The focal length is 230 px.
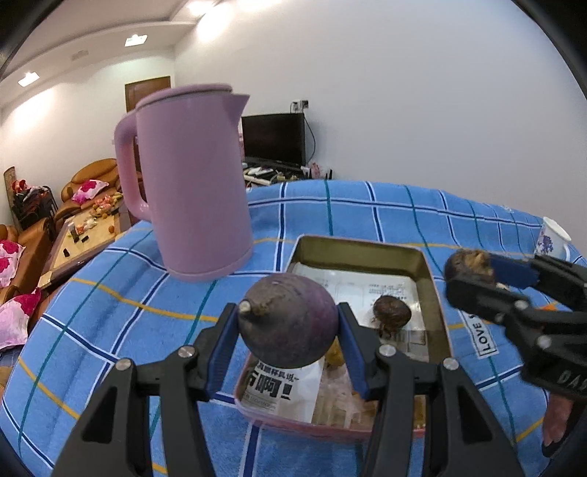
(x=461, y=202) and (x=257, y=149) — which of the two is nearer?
(x=461, y=202)

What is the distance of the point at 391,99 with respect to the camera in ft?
3.53

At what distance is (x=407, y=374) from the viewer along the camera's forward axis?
0.06 m

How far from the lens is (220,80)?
6.691 ft

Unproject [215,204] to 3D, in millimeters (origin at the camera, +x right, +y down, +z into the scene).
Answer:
(-79, -51, 233)

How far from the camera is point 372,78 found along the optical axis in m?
1.07

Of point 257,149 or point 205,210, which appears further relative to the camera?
point 257,149

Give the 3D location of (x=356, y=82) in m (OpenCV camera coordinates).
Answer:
(0.470, -1.153, 1.163)

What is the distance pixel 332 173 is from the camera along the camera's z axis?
5.469ft

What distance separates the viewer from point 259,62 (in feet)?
5.18

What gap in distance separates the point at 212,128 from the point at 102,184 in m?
3.38

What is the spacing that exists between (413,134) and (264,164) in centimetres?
132.3

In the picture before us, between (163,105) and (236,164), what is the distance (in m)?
0.11

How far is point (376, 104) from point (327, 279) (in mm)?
1446

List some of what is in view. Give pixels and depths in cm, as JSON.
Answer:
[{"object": "purple fruit", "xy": [288, 323], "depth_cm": 9.0}, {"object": "tin tray", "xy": [433, 306], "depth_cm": 17.6}]

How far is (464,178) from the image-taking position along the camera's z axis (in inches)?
38.37

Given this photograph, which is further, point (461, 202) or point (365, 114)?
point (365, 114)

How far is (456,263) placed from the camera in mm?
105
